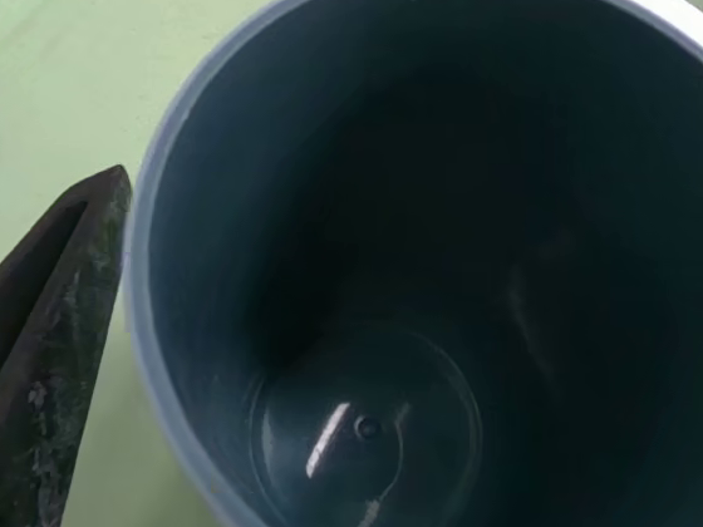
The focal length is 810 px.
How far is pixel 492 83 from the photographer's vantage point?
0.106m

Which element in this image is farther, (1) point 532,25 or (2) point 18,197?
(2) point 18,197

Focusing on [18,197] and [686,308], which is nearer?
[686,308]

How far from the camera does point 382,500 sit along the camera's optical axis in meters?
0.156

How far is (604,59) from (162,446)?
0.119 m

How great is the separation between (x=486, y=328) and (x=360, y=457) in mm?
35

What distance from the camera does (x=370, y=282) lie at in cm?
15.5

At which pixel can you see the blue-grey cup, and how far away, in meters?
(491,310), 0.147 meters

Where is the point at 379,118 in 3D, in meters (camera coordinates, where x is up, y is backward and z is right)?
(0.020, -0.113, 0.004)

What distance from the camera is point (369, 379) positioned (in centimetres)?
16.3

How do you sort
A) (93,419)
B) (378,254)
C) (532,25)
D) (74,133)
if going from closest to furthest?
(532,25) < (378,254) < (93,419) < (74,133)

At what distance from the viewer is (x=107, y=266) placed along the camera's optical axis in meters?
0.108

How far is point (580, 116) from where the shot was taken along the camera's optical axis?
104 mm

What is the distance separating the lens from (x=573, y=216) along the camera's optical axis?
4.67 inches

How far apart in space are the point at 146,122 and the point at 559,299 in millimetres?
114

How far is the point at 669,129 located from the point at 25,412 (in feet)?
0.257

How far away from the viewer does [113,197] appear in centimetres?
11.2

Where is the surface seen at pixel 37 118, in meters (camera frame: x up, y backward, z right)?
(0.035, -0.194, -0.075)
